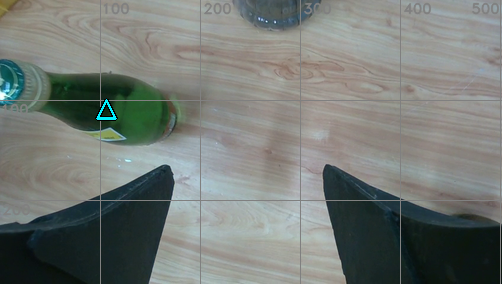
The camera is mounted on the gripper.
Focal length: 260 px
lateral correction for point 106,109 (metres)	left: 0.103
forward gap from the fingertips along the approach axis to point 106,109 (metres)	0.059
